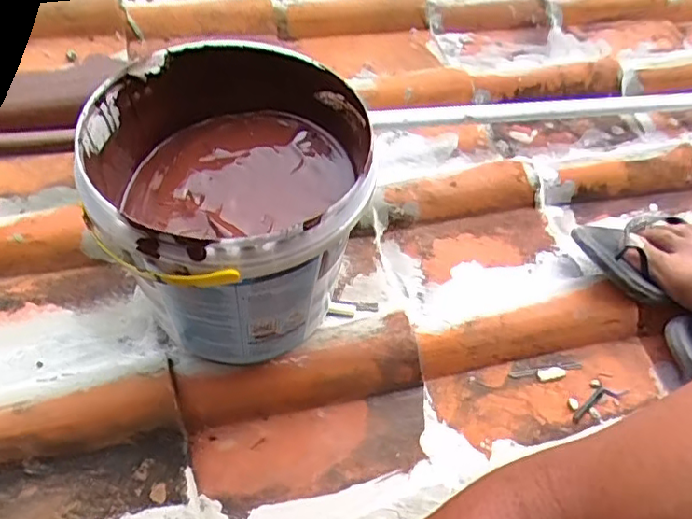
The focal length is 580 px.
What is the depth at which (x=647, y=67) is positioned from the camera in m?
0.963

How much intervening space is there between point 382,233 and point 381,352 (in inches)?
6.91

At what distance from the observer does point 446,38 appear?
870mm

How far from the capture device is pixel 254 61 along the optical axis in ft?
1.506

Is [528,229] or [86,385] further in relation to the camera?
[528,229]

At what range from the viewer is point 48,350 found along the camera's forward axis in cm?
51.3

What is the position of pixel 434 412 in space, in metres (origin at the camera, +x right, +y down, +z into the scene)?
(0.082, 0.143, 0.540)

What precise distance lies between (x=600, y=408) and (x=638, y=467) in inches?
15.13

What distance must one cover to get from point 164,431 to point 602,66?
887 mm

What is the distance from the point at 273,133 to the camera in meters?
0.487

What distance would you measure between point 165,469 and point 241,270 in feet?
0.702

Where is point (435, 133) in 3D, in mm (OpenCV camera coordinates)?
(113, -159, 734)

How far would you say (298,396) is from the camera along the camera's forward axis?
0.517m

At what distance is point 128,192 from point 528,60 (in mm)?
693

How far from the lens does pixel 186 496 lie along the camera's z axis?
1.521ft

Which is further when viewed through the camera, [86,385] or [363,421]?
[363,421]

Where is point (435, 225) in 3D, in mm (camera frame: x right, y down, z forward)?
(103, -39, 667)

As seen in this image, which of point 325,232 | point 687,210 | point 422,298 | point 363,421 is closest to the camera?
point 325,232

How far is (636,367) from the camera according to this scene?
59.8 centimetres

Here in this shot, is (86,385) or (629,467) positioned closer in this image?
(629,467)

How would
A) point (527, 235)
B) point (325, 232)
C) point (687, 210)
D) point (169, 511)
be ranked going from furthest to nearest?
point (687, 210) → point (527, 235) → point (169, 511) → point (325, 232)

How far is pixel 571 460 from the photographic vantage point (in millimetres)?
248

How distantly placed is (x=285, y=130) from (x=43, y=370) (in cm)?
29.7
